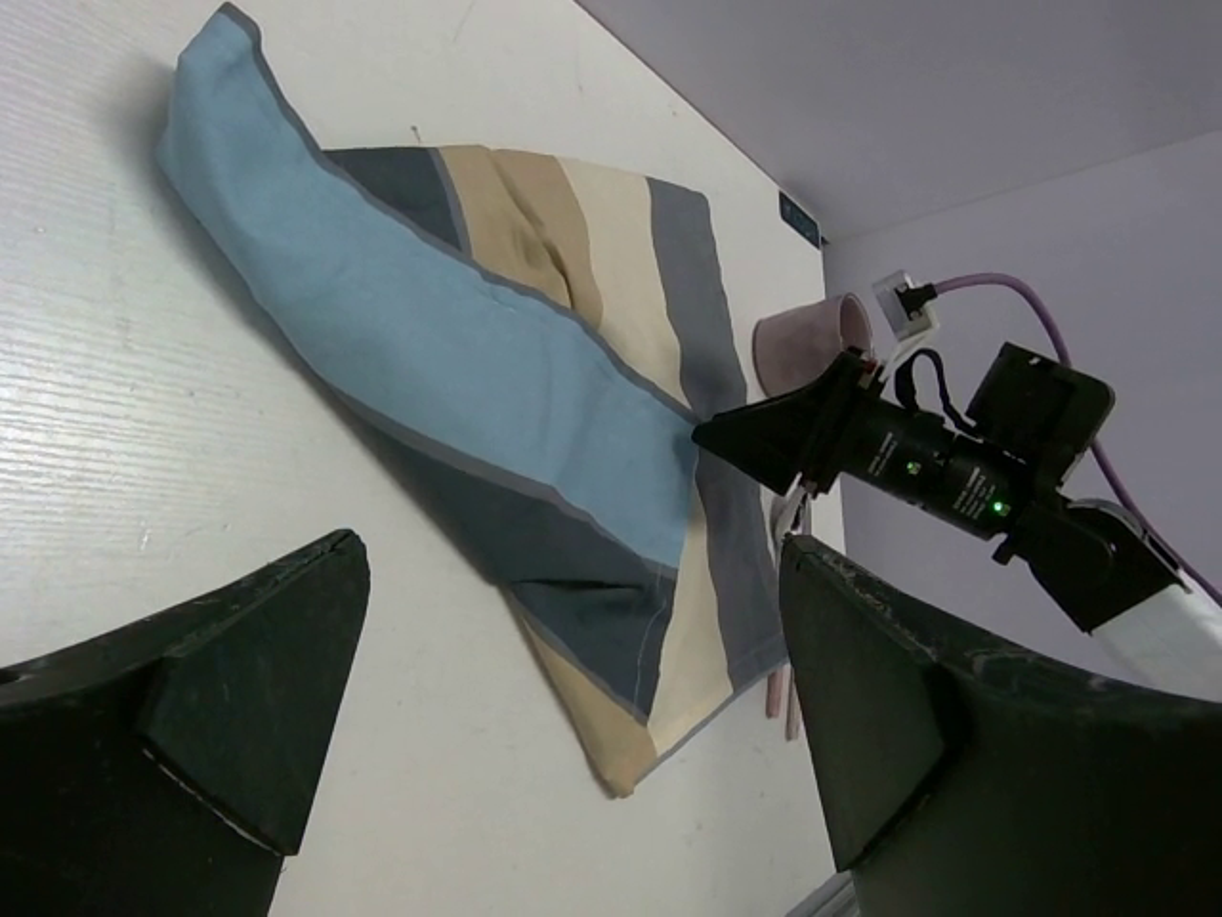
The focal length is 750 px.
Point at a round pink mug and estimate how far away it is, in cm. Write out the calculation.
Location: (795, 344)
Opposite edges: (754, 364), (868, 319)
Apparent span = √((868 − 754)² + (364 − 319)²) = 123 px
Physical span ≈ 11.0 cm
Distance = focal length × physical span / apparent span = 750 × 11.0 / 123 = 67.1 cm
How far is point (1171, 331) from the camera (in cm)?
71.0
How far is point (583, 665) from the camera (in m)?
0.447
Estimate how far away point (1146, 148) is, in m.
0.730
